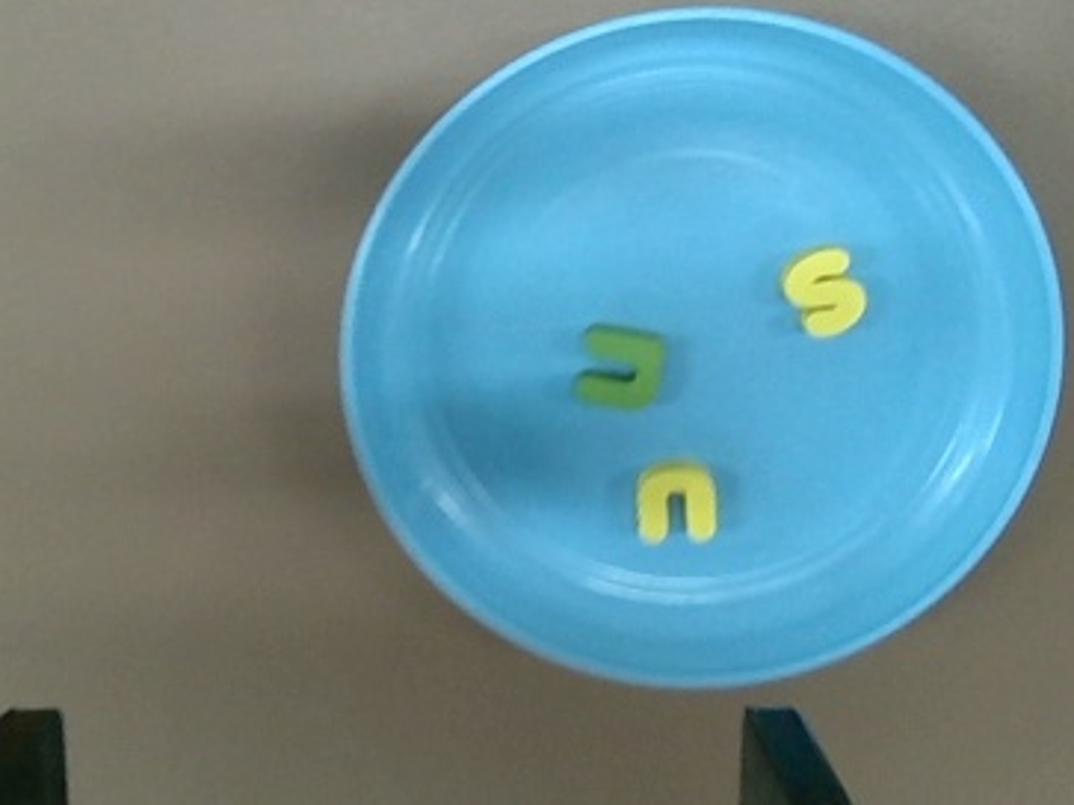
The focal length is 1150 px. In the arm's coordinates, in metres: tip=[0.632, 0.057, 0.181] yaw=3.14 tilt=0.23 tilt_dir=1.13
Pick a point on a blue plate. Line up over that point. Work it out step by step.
Blue plate: at (702, 332)
Going straight down, the gripper lands at: (504, 330)
Error right in the image: about 0.059 m
Error up in the image: about -0.001 m
Image right, in the arm's axes = (cos(yaw), sin(yaw)) = (cos(3.14), sin(3.14)) = (-1.000, 0.002)
Image up, in the arm's axes = (-sin(yaw), cos(yaw)) = (-0.002, -1.000)
Move = error right * image right + error up * image up = 0.059 * (-1.000, 0.002) + (-0.001) * (-0.002, -1.000) = (-0.059, 0.001) m
New position = tip + move = (0.632, 0.057) + (-0.059, 0.001) = (0.573, 0.058) m
Distance to move = sqrt((-0.059)^2 + 0.001^2) = 0.059 m
Lined up already (within 0.02 m)? 0.059 >= 0.02, so no
